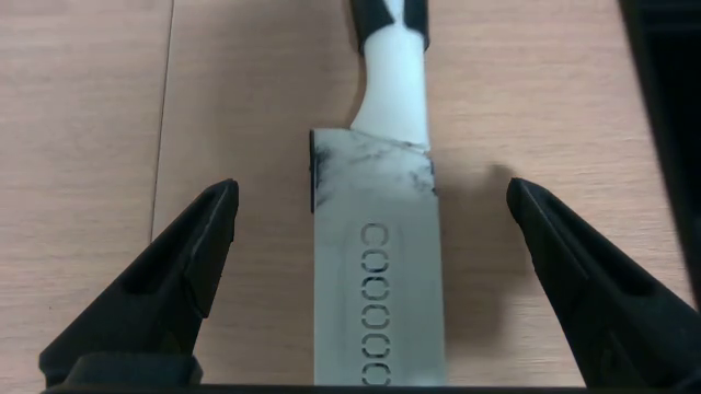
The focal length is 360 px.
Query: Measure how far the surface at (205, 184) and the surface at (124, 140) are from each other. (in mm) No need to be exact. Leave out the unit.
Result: 44
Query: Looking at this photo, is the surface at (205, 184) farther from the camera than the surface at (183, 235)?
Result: Yes
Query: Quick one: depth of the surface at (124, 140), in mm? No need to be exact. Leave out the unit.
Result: 157
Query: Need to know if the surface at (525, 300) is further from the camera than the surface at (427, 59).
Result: No
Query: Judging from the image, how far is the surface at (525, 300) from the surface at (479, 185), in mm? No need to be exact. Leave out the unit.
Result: 48
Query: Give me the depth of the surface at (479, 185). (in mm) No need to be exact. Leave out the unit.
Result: 148
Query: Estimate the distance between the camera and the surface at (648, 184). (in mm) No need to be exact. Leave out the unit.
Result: 147
